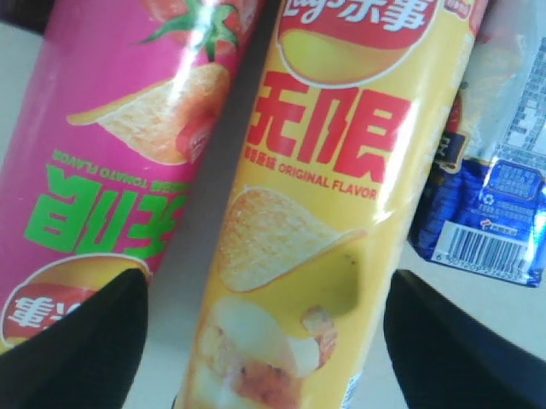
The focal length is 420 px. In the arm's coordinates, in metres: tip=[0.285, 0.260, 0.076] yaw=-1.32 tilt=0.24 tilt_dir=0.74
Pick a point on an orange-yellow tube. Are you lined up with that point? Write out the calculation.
Orange-yellow tube: pixel (324, 196)
Spot straight below the gripper: (273, 284)
Offset right in the picture ≈ 0.014 m
Offset up in the picture ≈ 0.028 m
Picture right, in the arm's axes = (cos(yaw), sin(yaw)) = (cos(-1.32), sin(-1.32)) = (0.248, -0.969)
Picture up, in the arm's axes = (-sin(yaw), cos(yaw)) = (0.969, 0.248)
Move = offset right × picture right + offset up × picture up = 0.014 × (0.248, -0.969) + 0.028 × (0.969, 0.248) = (0.031, -0.007) m
Goal = tip + move = (0.285, 0.260) + (0.031, -0.007) = (0.316, 0.253) m
Length of the move = √(0.031² + (-0.007)²) = 0.032 m
Lined up (within 0.02 m)? 0.032 ≥ 0.02, so no
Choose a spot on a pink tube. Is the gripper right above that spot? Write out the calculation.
Pink tube: pixel (129, 128)
Spot straight below the gripper: (273, 284)
Offset right in the picture ≈ -0.046 m
Offset up in the picture ≈ 0.047 m
Picture right, in the arm's axes = (cos(yaw), sin(yaw)) = (cos(-1.32), sin(-1.32)) = (0.248, -0.969)
Picture up, in the arm's axes = (-sin(yaw), cos(yaw)) = (0.969, 0.248)
Move = offset right × picture right + offset up × picture up = -0.046 × (0.248, -0.969) + 0.047 × (0.969, 0.248) = (0.034, 0.056) m
Goal = tip + move = (0.285, 0.260) + (0.034, 0.056) = (0.319, 0.316) m
Length of the move = √(0.034² + 0.056²) = 0.066 m
Lined up (within 0.02 m)? 0.066 ≥ 0.02, so no
